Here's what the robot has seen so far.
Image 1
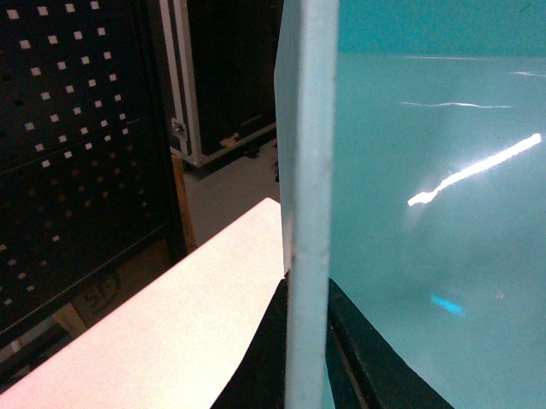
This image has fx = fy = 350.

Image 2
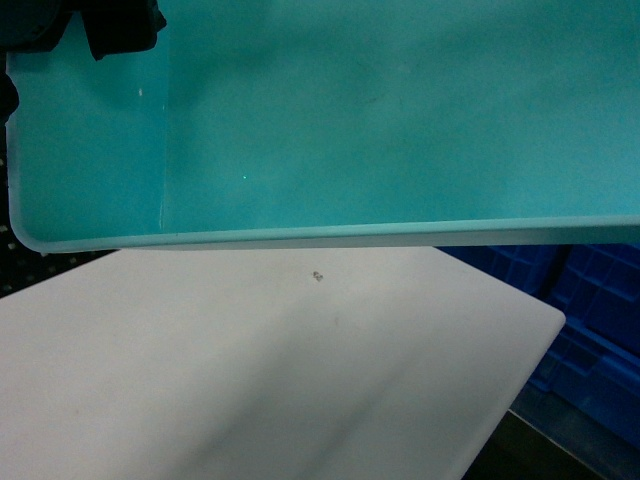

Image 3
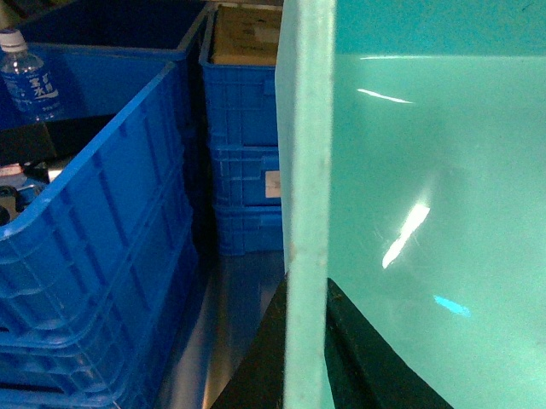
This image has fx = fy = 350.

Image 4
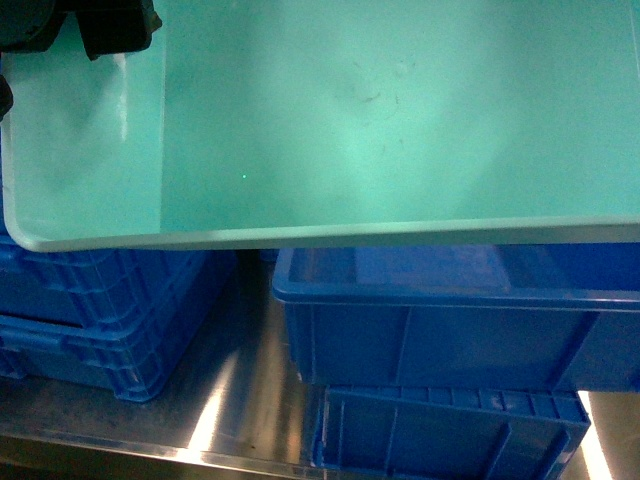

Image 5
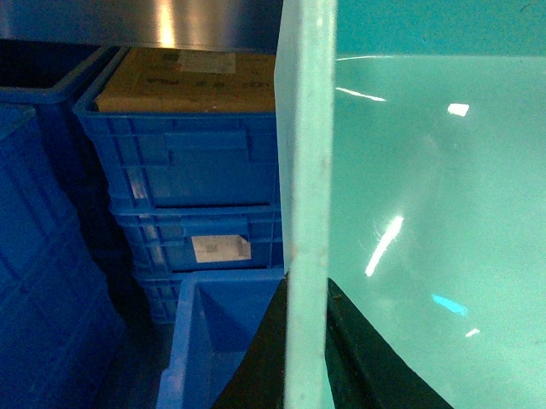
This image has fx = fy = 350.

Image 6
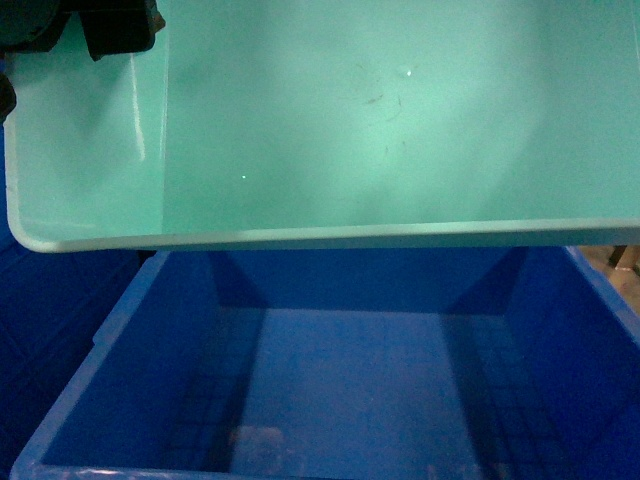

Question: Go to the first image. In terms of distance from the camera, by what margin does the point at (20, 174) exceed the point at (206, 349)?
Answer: 131 mm

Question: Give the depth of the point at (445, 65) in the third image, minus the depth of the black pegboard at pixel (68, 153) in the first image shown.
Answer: -482 mm

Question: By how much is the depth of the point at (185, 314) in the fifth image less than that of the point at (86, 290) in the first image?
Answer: 402 mm

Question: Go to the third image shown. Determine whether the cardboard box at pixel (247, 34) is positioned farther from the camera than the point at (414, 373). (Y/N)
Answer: Y

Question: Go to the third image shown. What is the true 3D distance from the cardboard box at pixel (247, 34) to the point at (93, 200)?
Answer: 524 mm

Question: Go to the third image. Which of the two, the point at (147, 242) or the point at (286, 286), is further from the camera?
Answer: The point at (147, 242)

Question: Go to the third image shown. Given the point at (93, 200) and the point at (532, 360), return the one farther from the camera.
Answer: The point at (93, 200)

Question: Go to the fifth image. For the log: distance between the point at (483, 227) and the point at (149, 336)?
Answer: 690 mm

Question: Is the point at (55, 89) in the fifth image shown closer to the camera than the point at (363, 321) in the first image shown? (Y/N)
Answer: N

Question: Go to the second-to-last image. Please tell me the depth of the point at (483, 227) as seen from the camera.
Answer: 158 mm

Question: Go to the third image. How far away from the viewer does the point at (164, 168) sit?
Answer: 578 mm

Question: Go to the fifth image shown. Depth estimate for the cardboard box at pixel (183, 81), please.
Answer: 526 mm

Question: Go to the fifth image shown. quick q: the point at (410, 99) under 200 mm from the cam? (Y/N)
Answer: Y

